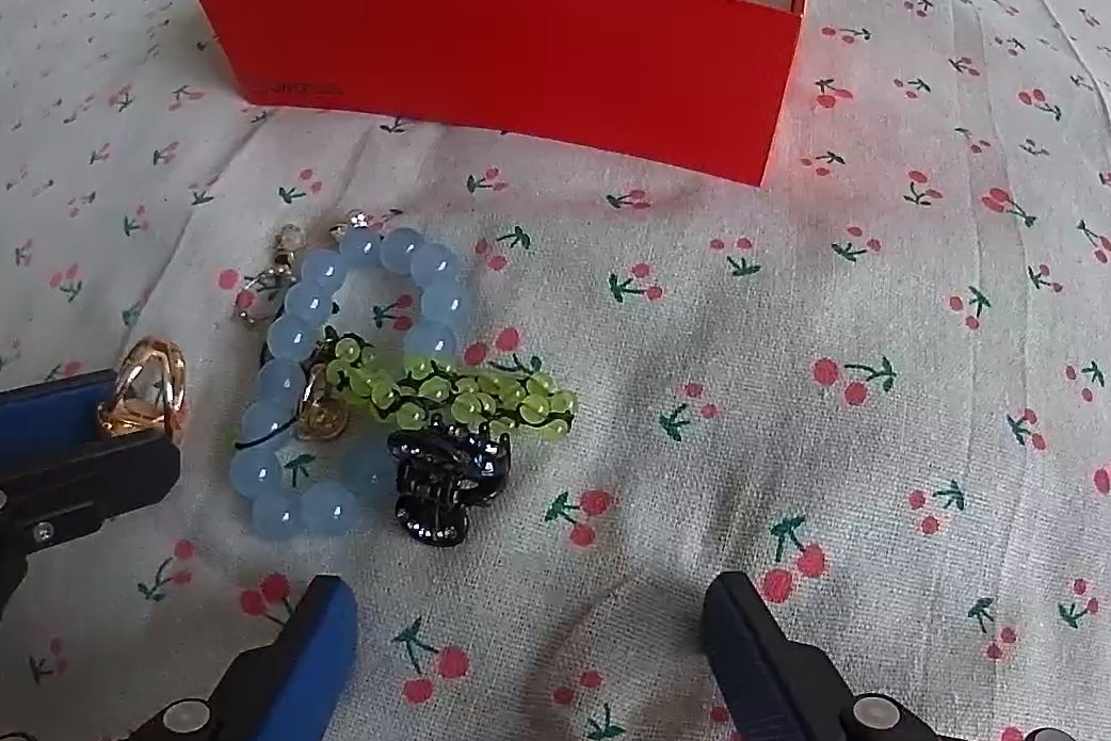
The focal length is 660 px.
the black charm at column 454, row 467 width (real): 2.1 centimetres
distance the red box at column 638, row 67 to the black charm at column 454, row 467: 10.4 centimetres
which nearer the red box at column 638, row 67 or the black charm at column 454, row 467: the black charm
